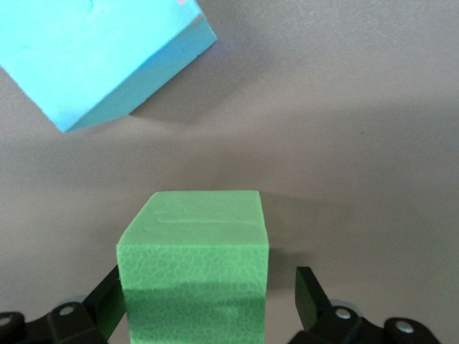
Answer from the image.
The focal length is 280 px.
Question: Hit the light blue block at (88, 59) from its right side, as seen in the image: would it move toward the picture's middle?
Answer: no

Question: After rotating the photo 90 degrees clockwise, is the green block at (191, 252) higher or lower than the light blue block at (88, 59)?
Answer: lower

